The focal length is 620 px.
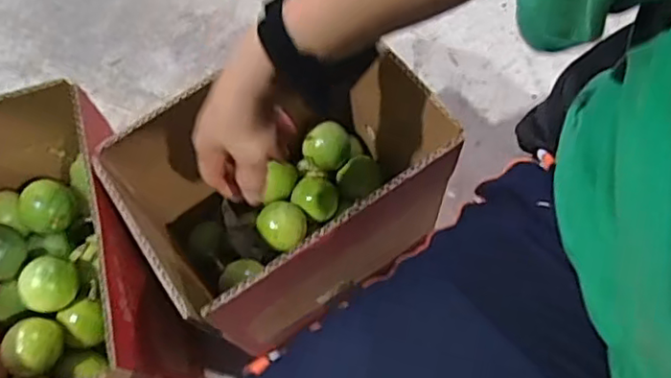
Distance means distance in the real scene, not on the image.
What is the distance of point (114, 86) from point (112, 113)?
0.044 m

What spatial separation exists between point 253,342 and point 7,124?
0.324m

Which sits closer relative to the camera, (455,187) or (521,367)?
(521,367)

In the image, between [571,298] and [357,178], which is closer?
[571,298]

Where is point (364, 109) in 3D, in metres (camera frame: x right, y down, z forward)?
(0.033, -0.089, 0.702)

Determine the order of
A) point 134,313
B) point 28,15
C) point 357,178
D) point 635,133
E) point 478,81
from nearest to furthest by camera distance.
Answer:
point 635,133, point 134,313, point 357,178, point 478,81, point 28,15

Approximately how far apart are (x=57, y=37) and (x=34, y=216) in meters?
0.404

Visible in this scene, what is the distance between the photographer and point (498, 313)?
1.226ft

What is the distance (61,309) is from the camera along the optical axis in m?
0.617

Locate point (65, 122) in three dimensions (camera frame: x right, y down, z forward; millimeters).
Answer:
(-262, -65, 604)

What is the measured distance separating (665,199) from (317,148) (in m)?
0.503

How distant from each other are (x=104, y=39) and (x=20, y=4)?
0.536 feet

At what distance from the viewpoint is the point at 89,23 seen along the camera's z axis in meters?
0.933

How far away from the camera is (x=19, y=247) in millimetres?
628

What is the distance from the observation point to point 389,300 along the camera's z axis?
40.8cm

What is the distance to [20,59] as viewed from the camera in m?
0.923

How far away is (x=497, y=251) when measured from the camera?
1.310ft

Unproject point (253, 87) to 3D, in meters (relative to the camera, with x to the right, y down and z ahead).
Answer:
(-0.056, -0.069, 0.427)

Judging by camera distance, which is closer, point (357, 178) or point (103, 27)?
point (357, 178)

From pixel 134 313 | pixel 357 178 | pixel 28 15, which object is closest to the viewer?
pixel 134 313

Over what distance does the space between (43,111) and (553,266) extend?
1.520ft

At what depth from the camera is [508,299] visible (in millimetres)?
377

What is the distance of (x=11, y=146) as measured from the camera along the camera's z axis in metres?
0.622
